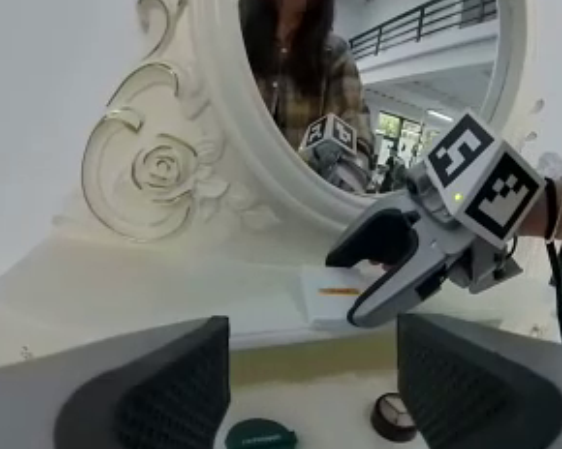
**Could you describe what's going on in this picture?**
A hand-held gripper with patterned black-and-white markers is reaching toward a small white box on a cream-coloured ledge below an ornate mirror. The mirror reflects a long-haired person in a plaid shirt and a bright room with a railing. The dark jaws of another gripper, the one carrying the camera, show at the bottom of the view.

**What is the distance between the camera and the point at (392,415)? A rough figure will do.**
25 centimetres

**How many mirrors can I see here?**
There is one mirror.

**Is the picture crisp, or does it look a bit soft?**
It looks a bit soft, with fine details slightly blurred.

**Let me know the depth of point (169,142). A rough figure will do.**
27 centimetres

